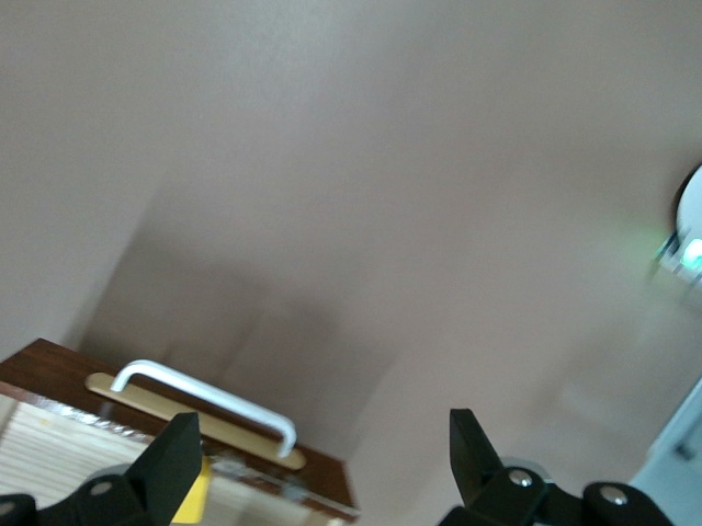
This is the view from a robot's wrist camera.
When handing tools across in bottom-to-top image order, which of the yellow block at (191, 510) or the white handle at (147, 367) passes over first? -> the yellow block
Picture a shutter sliding down over the image from the top. Which gets covered first: the white handle at (147, 367) or the yellow block at (191, 510)? -> the white handle
If I flick the yellow block at (191, 510) sideways toward whichever left-or-right border of the image is farthest, does it go left or right? -> right
Were the white handle at (147, 367) dragged directly away from the gripper, would it drift left or right in this view? -> left
Would cropping away the left half of the photo leave the white handle at (147, 367) in it? -> no
Does the yellow block at (191, 510) come before or after the image centre in a right-to-left scan? -> after
